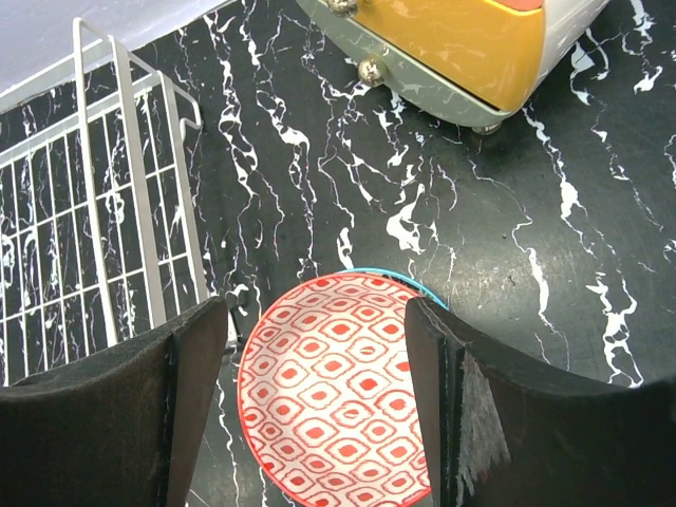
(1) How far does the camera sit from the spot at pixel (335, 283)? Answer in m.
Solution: 0.22m
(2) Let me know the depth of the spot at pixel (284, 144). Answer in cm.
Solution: 39cm
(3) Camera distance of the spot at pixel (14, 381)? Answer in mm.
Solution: 463mm
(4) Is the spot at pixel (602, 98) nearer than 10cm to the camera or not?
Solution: No
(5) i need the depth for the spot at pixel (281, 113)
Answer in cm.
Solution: 40cm
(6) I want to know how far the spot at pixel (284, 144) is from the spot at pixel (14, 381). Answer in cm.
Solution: 41cm
